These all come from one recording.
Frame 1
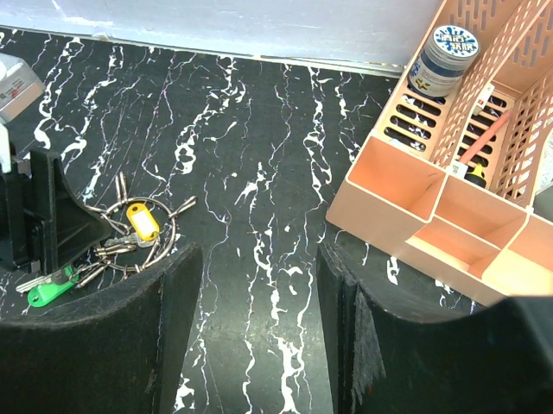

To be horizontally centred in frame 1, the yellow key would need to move right.
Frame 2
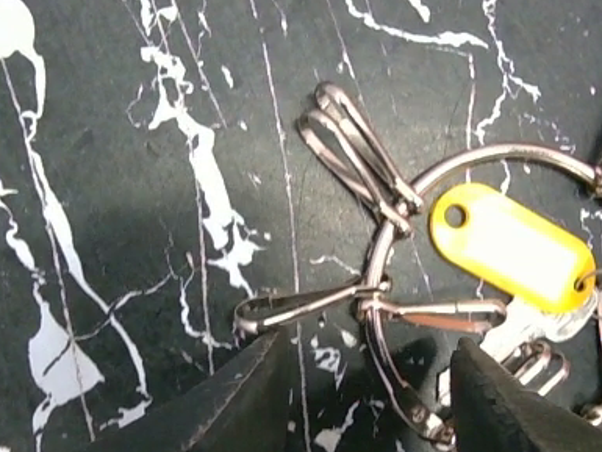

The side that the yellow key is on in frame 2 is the right.
